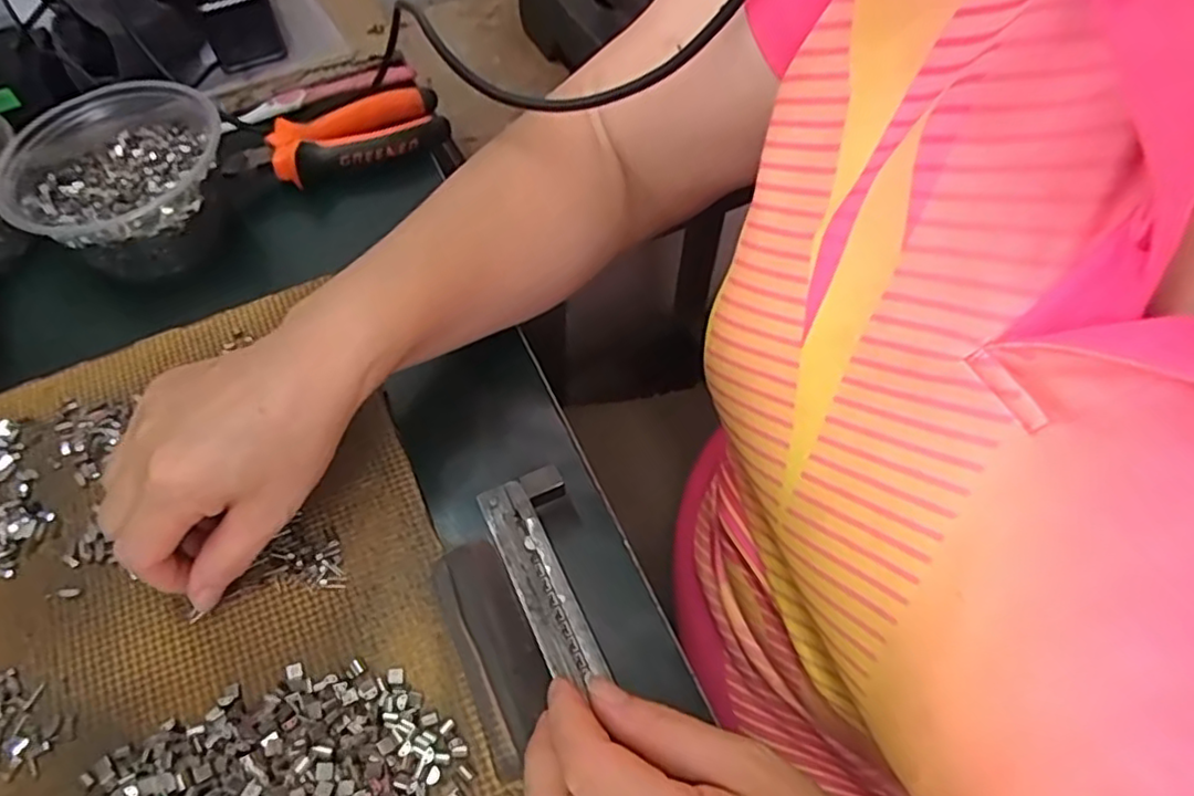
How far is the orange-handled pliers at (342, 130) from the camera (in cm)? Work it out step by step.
Opposite edges: (223, 170), (436, 114)
Physical size across the line of sight ≈ 15.2 cm
Size in pixels = √((436 − 223)² + (170 − 114)²) = 220 px
Focal length ≈ 700 px
Distance from the camera = focal length × physical size ÷ size in pixels = 700 × 15.2 ÷ 220 = 48.4 cm
